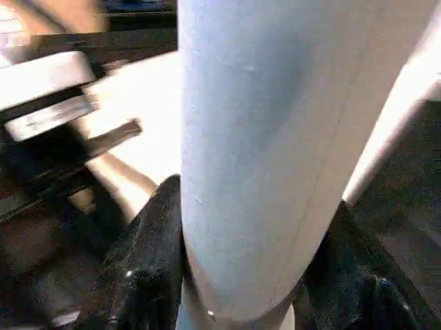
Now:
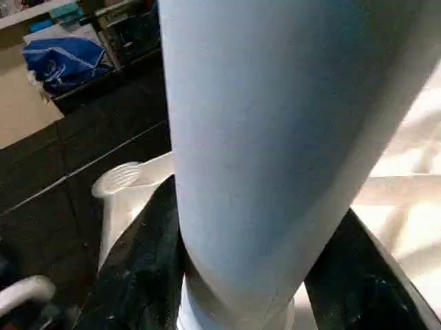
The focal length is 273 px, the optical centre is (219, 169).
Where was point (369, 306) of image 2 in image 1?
on the gripper
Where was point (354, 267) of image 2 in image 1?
on the gripper
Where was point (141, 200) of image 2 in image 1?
[167, 118]
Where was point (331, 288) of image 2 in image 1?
on the gripper
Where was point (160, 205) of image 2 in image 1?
on the gripper
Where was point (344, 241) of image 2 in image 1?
on the gripper
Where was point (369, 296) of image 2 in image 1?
on the gripper
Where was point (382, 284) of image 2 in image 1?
on the gripper
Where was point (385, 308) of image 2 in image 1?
on the gripper
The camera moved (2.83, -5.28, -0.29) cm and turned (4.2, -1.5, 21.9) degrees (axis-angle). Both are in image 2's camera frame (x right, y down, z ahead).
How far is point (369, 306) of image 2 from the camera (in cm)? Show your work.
In image 1: it moves with the camera, so can't triangulate
Depth by eye ≈ 6.2 cm
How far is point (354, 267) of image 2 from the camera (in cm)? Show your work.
In image 1: it moves with the camera, so can't triangulate
Depth by eye ≈ 6.6 cm
